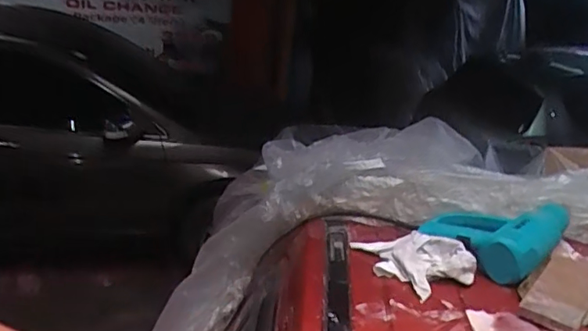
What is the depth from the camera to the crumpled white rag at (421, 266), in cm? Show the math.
Opposite edges: (349, 243), (473, 280)
Real span across the view: about 20.6 cm
Span in pixels = sqrt((473 - 349)^2 + (280 - 243)^2) = 129 px
Focal length: about 540 px
Depth = focal length * real span / span in pixels = 540 * 20.6 / 129 = 86.2 cm
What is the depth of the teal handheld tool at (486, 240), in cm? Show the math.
Opposite edges: (417, 230), (569, 216)
Real span across the view: about 26.1 cm
Span in pixels = sqrt((569 - 417)^2 + (230 - 216)^2) = 153 px
Depth = focal length * real span / span in pixels = 540 * 26.1 / 153 = 92.1 cm
